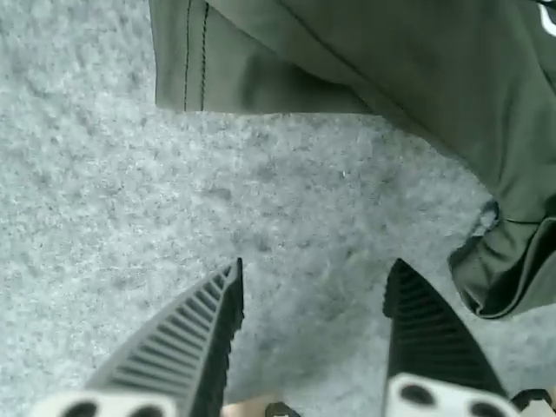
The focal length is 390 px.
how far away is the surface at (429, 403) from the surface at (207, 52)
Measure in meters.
0.132 meters.
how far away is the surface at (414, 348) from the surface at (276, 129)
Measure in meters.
0.105 meters.
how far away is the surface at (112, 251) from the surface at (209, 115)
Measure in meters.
0.087 meters.
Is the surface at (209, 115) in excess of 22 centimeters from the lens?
No.
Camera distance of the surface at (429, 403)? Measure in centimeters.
7.1 centimeters.
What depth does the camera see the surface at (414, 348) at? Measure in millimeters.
88 millimeters.
